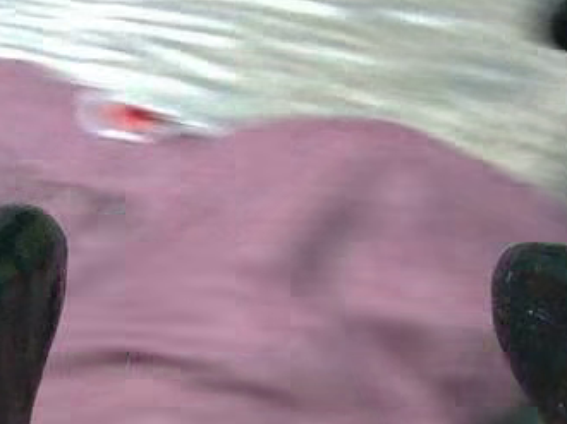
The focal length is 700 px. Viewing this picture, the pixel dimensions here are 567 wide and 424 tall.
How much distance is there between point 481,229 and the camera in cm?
26.3

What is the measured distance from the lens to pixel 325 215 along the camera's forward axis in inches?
10.15

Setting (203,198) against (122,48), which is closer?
(203,198)

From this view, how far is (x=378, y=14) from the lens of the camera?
49.9cm

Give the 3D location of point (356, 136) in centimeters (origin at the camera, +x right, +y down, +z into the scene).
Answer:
(3.0, -3.1, 29.0)

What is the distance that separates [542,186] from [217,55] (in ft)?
0.844

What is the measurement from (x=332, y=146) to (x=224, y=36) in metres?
0.272

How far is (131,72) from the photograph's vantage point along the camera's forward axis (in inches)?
20.12

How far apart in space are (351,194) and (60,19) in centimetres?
47.8

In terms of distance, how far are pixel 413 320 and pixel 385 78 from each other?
228 millimetres

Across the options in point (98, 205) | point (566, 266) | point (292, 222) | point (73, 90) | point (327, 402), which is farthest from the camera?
point (73, 90)

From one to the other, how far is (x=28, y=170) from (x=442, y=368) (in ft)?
0.836

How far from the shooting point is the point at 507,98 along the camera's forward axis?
0.379 metres

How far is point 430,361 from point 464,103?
0.197 meters

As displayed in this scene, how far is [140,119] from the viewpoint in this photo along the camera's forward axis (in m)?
0.451

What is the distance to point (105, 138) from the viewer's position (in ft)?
1.287

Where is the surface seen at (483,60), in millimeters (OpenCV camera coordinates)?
(116, -88, 414)

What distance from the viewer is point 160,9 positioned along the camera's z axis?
603mm

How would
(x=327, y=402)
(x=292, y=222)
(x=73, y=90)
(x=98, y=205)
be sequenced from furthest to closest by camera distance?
(x=73, y=90) > (x=98, y=205) > (x=292, y=222) > (x=327, y=402)

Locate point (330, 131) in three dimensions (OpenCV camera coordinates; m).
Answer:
(0.019, -0.034, 0.294)

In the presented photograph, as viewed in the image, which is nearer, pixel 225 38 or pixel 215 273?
pixel 215 273

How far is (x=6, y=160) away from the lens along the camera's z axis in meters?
0.394

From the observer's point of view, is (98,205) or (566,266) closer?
(566,266)
